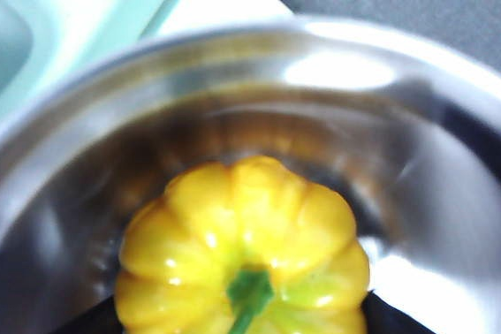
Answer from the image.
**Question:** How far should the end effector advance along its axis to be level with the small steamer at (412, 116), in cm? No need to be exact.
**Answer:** roughly 2 centimetres

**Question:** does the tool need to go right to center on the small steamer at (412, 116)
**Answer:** yes

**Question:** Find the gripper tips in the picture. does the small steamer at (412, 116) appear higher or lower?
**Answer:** higher

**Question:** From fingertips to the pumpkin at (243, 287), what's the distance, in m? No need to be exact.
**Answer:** roughly 0.03 metres

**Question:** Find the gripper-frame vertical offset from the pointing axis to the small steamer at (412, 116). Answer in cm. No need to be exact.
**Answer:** up: 6 centimetres

